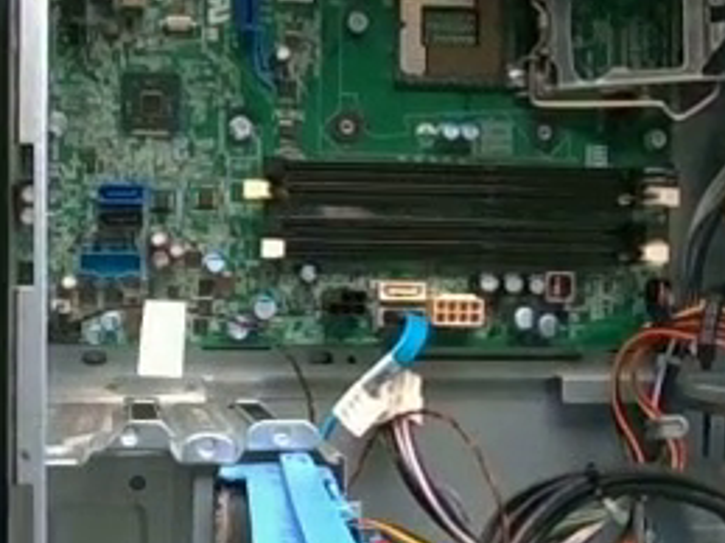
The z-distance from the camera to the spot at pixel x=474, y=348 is 424 mm.
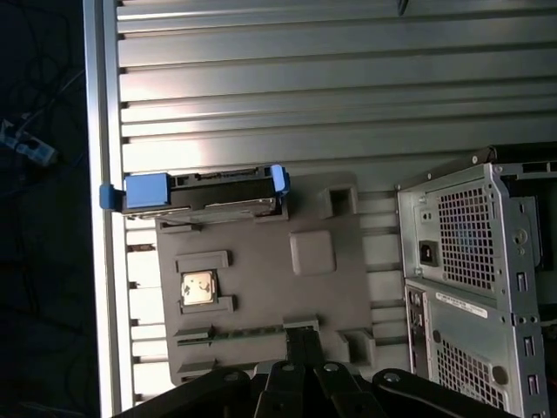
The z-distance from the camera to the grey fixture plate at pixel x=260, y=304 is 363 mm.
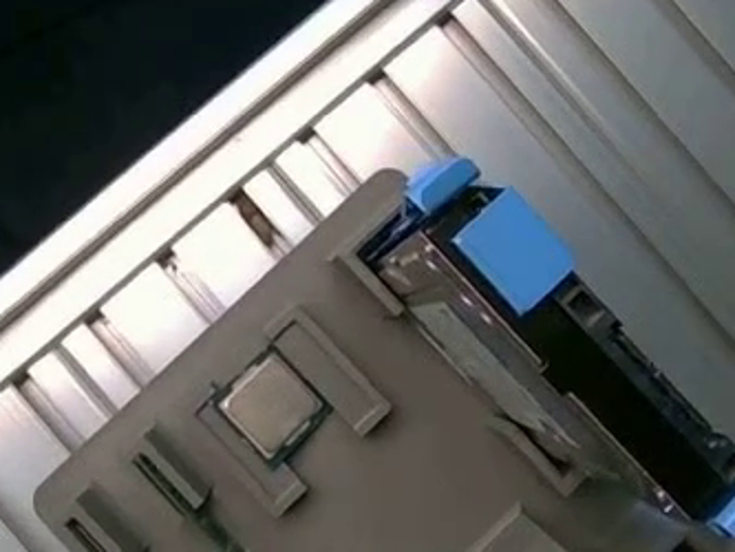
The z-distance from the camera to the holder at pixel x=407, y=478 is 364 mm.
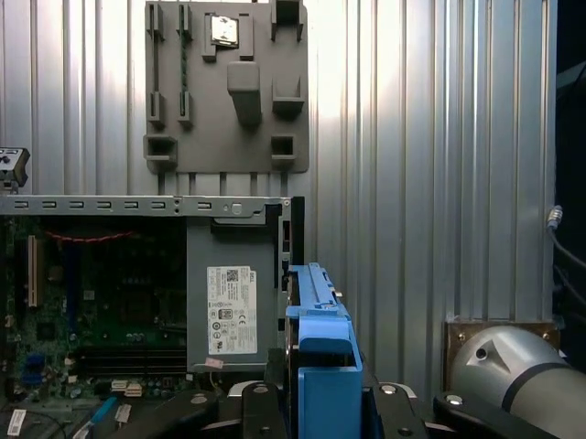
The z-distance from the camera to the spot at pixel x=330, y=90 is 475 mm.
